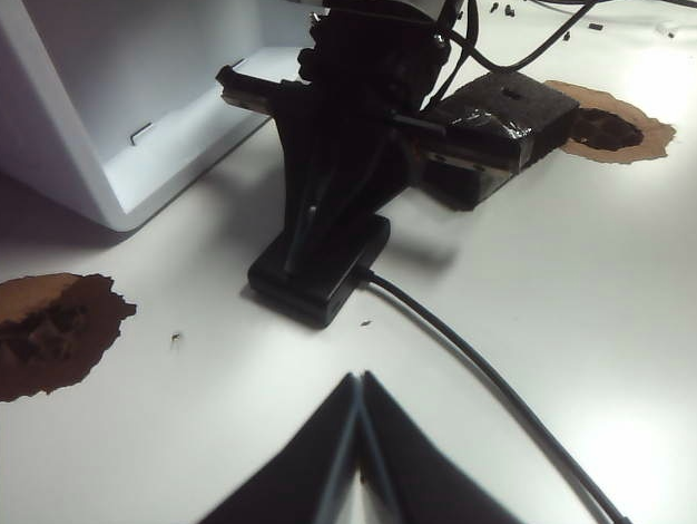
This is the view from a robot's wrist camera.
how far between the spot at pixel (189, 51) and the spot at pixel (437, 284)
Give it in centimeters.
I get 24.8 cm.
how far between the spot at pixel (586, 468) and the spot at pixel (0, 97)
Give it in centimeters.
I get 33.6 cm.
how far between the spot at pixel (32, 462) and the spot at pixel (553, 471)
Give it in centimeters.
I get 23.5 cm.
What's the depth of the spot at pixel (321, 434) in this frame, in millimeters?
Estimated at 78 mm.
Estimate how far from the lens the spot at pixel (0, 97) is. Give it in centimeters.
Approximately 27.0 cm.
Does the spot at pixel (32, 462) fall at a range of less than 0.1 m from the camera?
no
